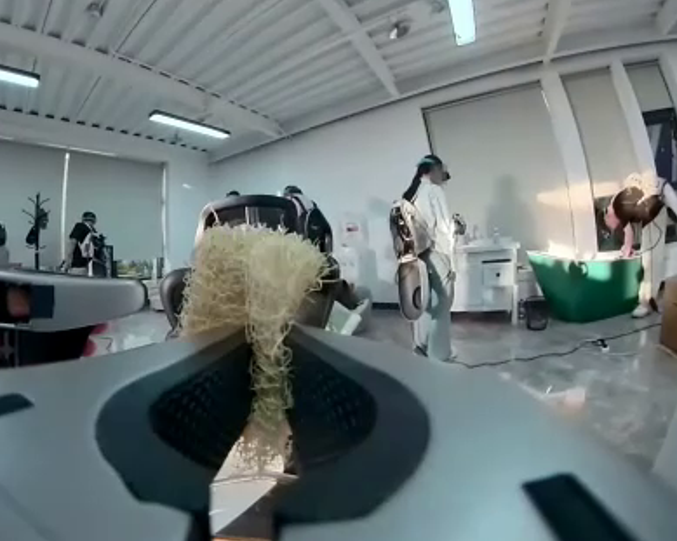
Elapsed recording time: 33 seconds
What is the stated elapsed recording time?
33 seconds
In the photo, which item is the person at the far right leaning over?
The person at the far right is leaning over a green tub.
Pixel column 446, row 162 farther than pixel column 376, row 42 by? A rough figure will do.
Roughly 3 feet.
Estimate the distance from the camera to pixel column 150, row 240. A rough figure will do.
Roughly 12 feet.
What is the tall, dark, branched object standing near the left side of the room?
It is a coat rack.
depth from camera for pixel column 167, row 51
A rough figure will do.
Roughly 5 feet.
Check whether the distance from the camera to the spot @ column 239, row 279 is below 0.6 feet.
Yes.
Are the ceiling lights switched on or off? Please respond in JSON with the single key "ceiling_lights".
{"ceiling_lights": "on"}
